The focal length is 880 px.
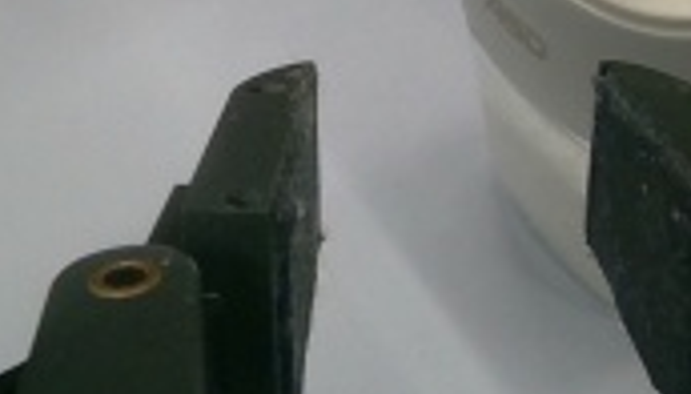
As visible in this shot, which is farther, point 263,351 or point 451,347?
point 451,347

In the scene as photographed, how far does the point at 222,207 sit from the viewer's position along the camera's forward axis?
0.255 feet

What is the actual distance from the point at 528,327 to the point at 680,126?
0.423ft

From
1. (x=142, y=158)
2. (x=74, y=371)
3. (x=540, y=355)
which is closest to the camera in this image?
(x=74, y=371)

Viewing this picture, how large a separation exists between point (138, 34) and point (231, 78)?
4.3 cm

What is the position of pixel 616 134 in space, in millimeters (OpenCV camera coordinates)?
(29, -7, 93)

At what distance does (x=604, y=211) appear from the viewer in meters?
0.100

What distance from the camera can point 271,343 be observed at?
0.262 ft

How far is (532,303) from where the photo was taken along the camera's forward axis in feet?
0.691

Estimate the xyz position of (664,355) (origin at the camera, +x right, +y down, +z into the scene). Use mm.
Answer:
(30, 15, 84)

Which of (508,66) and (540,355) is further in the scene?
(540,355)

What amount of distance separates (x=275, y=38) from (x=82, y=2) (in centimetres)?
8.0

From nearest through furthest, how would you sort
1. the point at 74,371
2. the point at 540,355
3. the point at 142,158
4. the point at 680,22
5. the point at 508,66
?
the point at 74,371, the point at 680,22, the point at 508,66, the point at 540,355, the point at 142,158

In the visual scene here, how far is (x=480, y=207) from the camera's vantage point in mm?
228

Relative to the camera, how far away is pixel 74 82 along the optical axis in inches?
11.31

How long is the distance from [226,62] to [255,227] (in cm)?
20.6

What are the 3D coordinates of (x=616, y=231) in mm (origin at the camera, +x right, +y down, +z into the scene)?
(30, 4, 95)

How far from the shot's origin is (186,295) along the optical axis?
2.82 inches

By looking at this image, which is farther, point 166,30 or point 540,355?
point 166,30

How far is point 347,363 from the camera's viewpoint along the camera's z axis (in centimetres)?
21.4

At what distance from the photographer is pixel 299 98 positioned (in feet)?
0.337

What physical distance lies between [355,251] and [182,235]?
0.152 m

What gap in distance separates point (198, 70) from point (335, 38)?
0.045 metres
